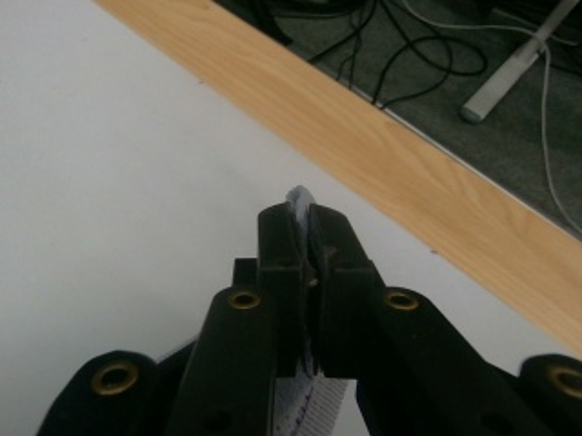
Question: Find the distance between the point at (391, 100) and the camera. Answer in cm.
Answer: 126.1

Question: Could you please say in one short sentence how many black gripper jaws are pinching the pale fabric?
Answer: There are two black jaws pinching the fabric.

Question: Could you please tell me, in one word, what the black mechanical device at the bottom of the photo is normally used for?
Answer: Gripping

Question: From where this photo was taken, how far away is the point at (73, 124), in cm?
Answer: 25.1

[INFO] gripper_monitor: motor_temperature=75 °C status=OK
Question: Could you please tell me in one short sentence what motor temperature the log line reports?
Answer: The log line reports a motor temperature of 75 °C.

Question: Is the point at (437, 113) more in the foreground than the point at (426, 277)?
Answer: No.

Question: Tell me how far into the scene the wooden strip near (421, 171) sits, measured from the camera. Answer in cm.
Answer: 31.0

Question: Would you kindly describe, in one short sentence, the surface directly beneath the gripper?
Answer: It is a plain white surface with a light wood-coloured edge.

